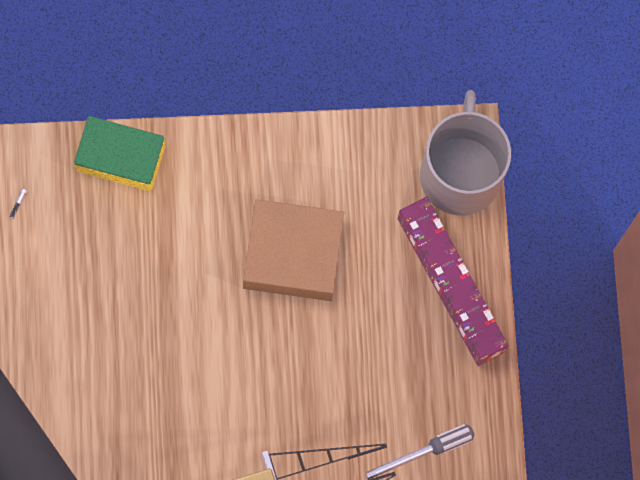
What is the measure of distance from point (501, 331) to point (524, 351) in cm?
81.8

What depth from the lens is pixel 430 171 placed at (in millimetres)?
2364

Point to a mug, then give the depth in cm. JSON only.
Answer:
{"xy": [465, 161], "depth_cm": 245.7}

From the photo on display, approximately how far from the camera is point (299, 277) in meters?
2.381

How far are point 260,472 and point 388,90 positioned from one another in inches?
48.24

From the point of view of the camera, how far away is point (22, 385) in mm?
2386

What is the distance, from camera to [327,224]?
2.396 meters

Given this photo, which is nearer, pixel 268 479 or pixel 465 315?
pixel 268 479

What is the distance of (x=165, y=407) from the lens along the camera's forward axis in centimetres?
238.5

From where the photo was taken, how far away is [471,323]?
237.5 cm

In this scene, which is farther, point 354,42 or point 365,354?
point 354,42

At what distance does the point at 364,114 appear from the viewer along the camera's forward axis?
247.1cm

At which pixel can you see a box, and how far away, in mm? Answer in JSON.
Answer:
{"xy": [293, 250], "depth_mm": 2388}

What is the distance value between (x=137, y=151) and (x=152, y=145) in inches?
0.70

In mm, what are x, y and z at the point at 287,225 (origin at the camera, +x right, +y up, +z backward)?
(-35, 16, -2395)

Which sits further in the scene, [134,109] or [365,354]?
[134,109]

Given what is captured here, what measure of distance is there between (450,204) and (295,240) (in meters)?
0.175

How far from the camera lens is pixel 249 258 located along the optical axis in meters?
2.384

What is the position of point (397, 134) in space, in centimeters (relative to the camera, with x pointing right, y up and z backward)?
(8.7, 11.9, -246.7)
